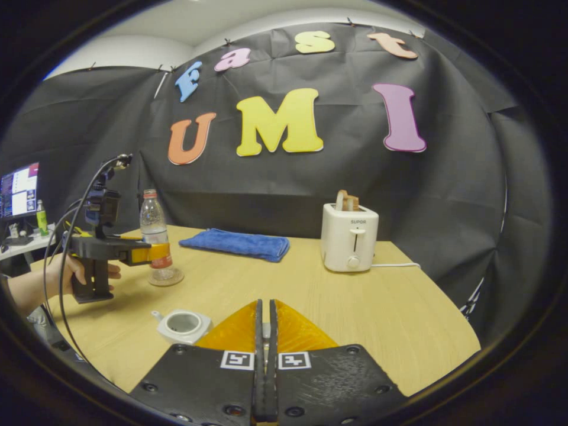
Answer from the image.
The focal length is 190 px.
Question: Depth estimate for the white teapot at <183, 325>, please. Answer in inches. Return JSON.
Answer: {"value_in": 6.9}

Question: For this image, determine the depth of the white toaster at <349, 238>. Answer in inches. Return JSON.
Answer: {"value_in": 16.2}

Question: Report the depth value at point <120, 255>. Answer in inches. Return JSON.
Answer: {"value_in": 8.1}

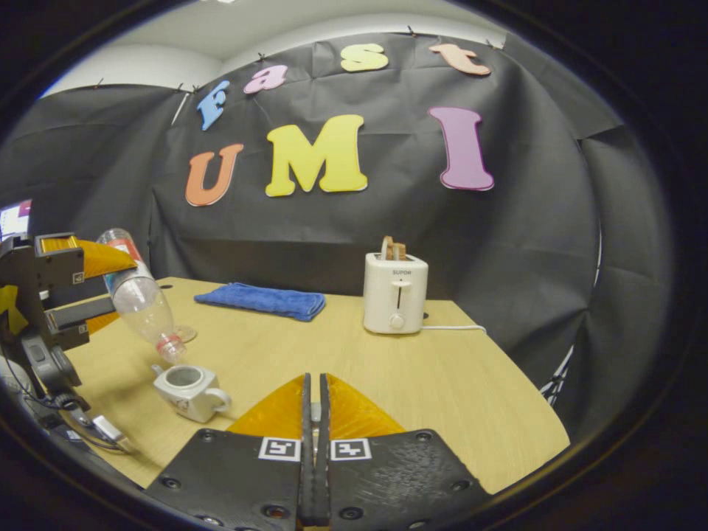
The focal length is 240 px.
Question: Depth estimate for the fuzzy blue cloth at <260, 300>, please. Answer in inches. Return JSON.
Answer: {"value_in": 22.9}

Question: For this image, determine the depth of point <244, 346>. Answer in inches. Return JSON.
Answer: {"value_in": 14.6}

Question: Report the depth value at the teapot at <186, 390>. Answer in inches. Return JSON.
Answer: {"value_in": 5.9}

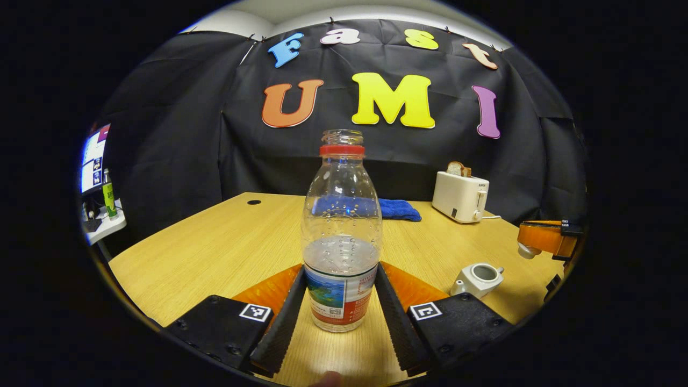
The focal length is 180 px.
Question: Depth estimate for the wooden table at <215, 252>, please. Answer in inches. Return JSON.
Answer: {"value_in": 9.4}

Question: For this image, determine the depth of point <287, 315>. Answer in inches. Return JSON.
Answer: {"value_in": 2.9}

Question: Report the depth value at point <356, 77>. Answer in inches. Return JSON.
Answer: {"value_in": 21.7}

